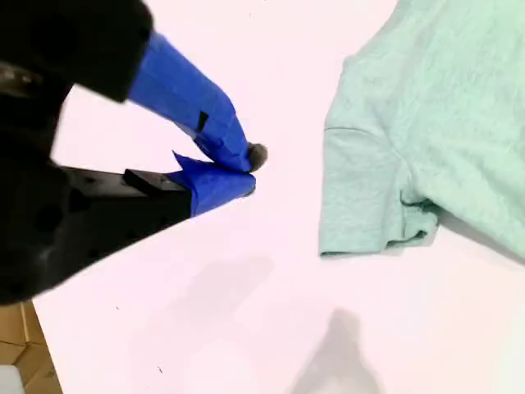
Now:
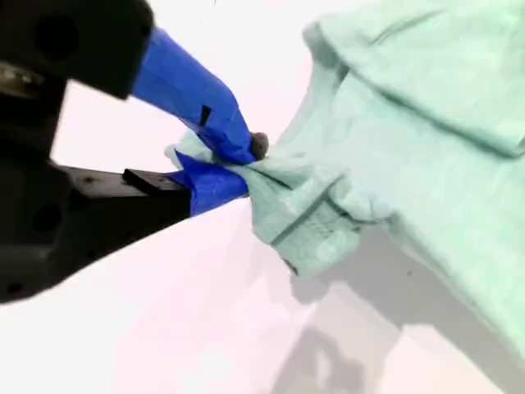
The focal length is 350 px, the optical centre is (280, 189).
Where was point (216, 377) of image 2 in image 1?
[243, 301]
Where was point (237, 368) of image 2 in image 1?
[264, 294]
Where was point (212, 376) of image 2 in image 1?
[239, 301]
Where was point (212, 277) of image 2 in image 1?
[246, 222]
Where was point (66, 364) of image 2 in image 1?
[100, 296]
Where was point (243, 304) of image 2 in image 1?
[273, 243]
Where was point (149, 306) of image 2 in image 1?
[185, 246]
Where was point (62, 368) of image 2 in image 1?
[95, 300]
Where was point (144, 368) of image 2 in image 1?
[176, 296]
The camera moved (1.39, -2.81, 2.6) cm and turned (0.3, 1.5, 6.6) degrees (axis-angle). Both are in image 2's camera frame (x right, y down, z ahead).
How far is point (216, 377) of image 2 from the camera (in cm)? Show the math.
In image 1: (243, 301)
Lens distortion: too large to triangulate
Estimated depth ≈ 18.2 cm
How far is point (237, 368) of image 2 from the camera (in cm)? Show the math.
In image 1: (264, 294)
Lens distortion: too large to triangulate
Estimated depth ≈ 17.4 cm
